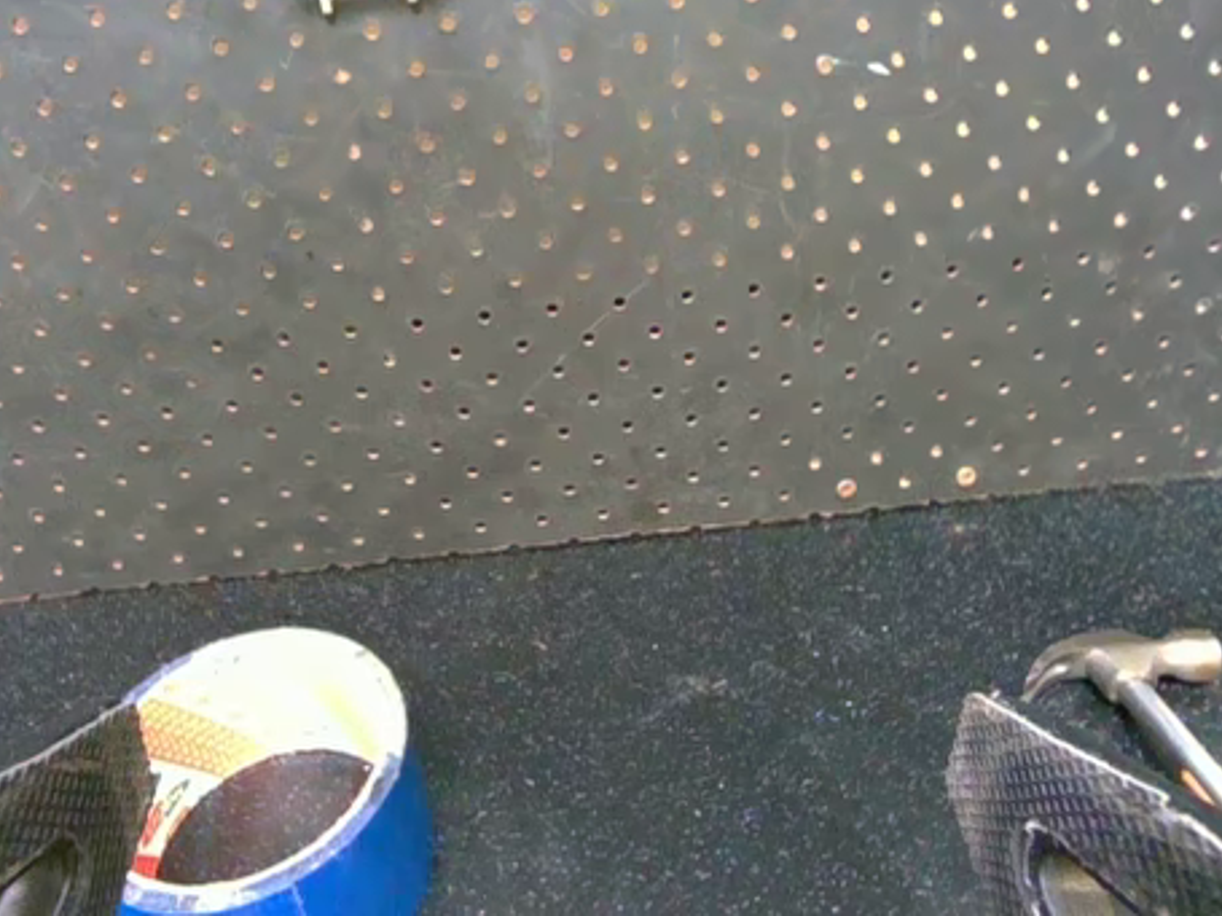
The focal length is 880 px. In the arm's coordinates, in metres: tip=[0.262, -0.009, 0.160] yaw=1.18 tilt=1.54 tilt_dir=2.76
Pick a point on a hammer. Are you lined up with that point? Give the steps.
Hammer: at (1137, 675)
Going straight down, the gripper lands: below the picture
Gap right in the picture ≈ 0.169 m
Gap up in the picture ≈ 0.131 m
Picture right, in the arm's axes = (cos(yaw), sin(yaw)) = (cos(1.18), sin(1.18)) = (0.381, 0.925)
Picture up, in the arm's axes = (-sin(yaw), cos(yaw)) = (-0.925, 0.381)
Move = gap right · picture right + gap up · picture up = 0.169 · (0.381, 0.925) + 0.131 · (-0.925, 0.381) = (-0.057, 0.206) m
Target = tip + move = (0.262, -0.009) + (-0.057, 0.206) = (0.205, 0.197) m
Length of the move = √((-0.057)² + 0.206²) = 0.214 m
Lined up (within 0.02 m)? 0.214 ≥ 0.02, so no
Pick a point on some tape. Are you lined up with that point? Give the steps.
Tape: at (277, 772)
Going straight down, the gripper lands: below the picture
Gap right in the picture ≈ -0.106 m
Gap up in the picture ≈ 0.121 m
Picture right, in the arm's axes = (cos(yaw), sin(yaw)) = (cos(1.18), sin(1.18)) = (0.381, 0.925)
Picture up, in the arm's axes = (-sin(yaw), cos(yaw)) = (-0.925, 0.381)
Move = gap right · picture right + gap up · picture up = -0.106 · (0.381, 0.925) + 0.121 · (-0.925, 0.381) = (-0.152, -0.052) m
Target = tip + move = (0.262, -0.009) + (-0.152, -0.052) = (0.110, -0.061) m
Length of the move = √((-0.152)² + (-0.052)²) = 0.161 m
Lined up (within 0.02 m)? 0.161 ≥ 0.02, so no
